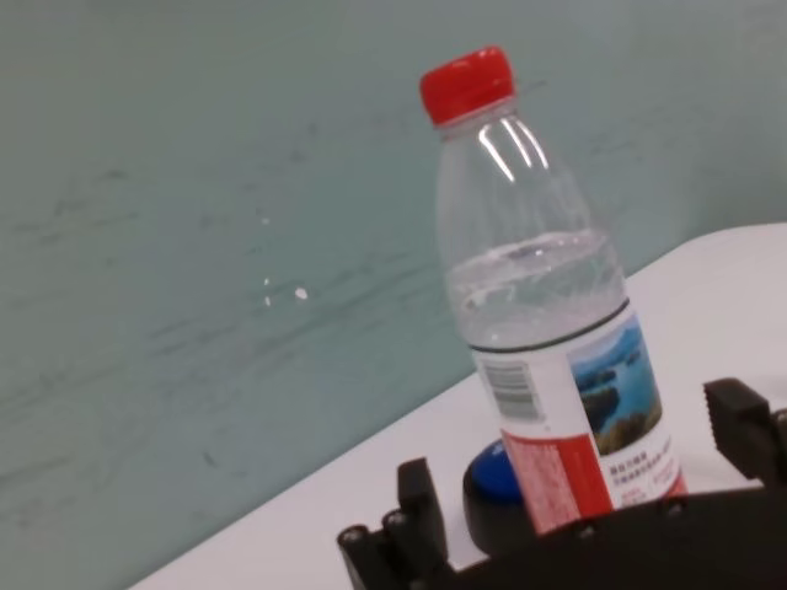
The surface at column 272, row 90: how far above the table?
0.261 meters

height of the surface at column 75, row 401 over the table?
0.121 meters

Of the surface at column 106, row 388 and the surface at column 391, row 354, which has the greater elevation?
the surface at column 106, row 388

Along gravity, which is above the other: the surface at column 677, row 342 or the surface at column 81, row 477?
the surface at column 81, row 477

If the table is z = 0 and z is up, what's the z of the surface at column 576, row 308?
0.137 meters

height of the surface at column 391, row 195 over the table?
0.163 meters

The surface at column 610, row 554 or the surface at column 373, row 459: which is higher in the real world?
the surface at column 610, row 554

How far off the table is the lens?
0.217 meters

